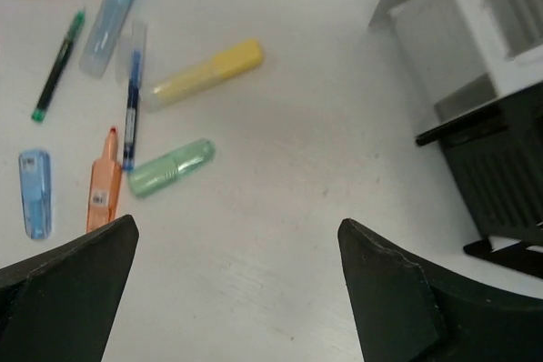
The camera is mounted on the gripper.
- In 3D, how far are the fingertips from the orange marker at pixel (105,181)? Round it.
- about 9 in
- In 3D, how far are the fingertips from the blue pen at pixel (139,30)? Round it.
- about 11 in
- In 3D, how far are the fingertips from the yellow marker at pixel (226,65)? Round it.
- about 8 in
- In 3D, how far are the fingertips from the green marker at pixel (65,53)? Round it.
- about 12 in
